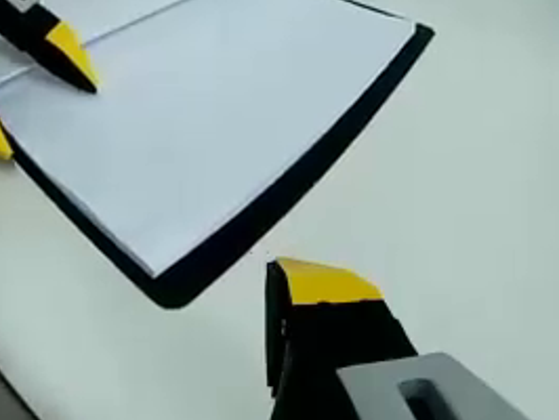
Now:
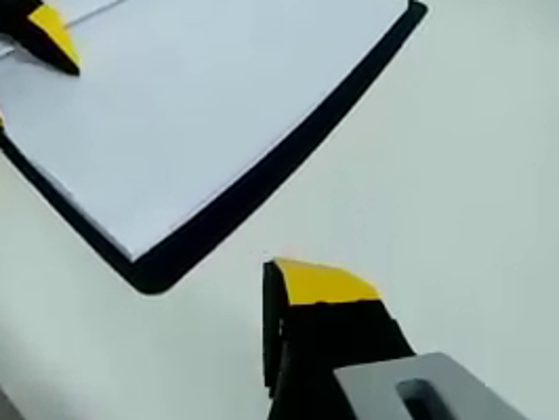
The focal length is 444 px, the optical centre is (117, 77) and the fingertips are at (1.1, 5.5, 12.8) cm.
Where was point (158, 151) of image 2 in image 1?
[177, 170]
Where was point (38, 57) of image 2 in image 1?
[55, 75]
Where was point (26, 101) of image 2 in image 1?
[42, 120]
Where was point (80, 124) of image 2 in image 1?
[99, 141]
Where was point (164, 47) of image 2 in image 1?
[181, 68]
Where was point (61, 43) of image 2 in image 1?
[78, 61]
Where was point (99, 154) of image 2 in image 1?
[119, 172]
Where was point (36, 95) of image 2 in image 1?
[53, 114]
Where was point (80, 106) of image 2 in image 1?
[99, 123]
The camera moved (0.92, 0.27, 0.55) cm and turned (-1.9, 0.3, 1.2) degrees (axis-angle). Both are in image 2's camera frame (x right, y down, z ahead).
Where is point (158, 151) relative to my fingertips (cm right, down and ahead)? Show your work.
Match in image 1: (177, 170)
Lens distortion: small
Without the rotation = (177, 170) rotated by (1.9, -0.3, -1.2) degrees = (176, 153)
Shift in x = 176 - 158 = 18 px
Pixels from centre = 176 - 117 = 59 px
Depth = (focal length · move right - pixels from centre · move ahead) / shift = (444 · 0.92 - 59 · 0.55) / 18 = (408.48 - 32.45) / 18 = 376.03 / 18 = 20.9 cm
Right of the camera = (x - centre x) · depth / focal length = (158 - 117) · 20.9 / 444 = 1.9 cm
Down from the camera = (y - centre y) · depth / focal length = (151 - 77) · 20.9 / 444 = 3.5 cm
Offset = (right, down, depth) - fingertips = (1.9, 3.5, 20.9) - (1.1, 5.5, 12.8) = (0.8, -2.0, 8.1) cm
Between the fingers? no
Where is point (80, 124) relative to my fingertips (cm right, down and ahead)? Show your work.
Match in image 1: (99, 141)
Lens distortion: small
Without the rotation = (99, 141) rotated by (1.9, -0.3, -1.2) degrees = (98, 126)
Shift in x = 98 - 80 = 18 px
Pixels from centre = 98 - 117 = -19 px
Depth = (focal length · move right - pixels from centre · move ahead) / shift = (444 · 0.92 - (-19) · 0.55) / 18 = (408.48 - (-10.45)) / 18 = 418.93 / 18 = 23.3 cm
Right of the camera = (x - centre x) · depth / focal length = (80 - 117) · 23.3 / 444 = -1.9 cm
Down from the camera = (y - centre y) · depth / focal length = (124 - 77) · 23.3 / 444 = 2.5 cm
Offset = (right, down, depth) - fingertips = (-1.9, 2.5, 23.3) - (1.1, 5.5, 12.8) = (-3.0, -3.0, 10.5) cm
Between the fingers? no
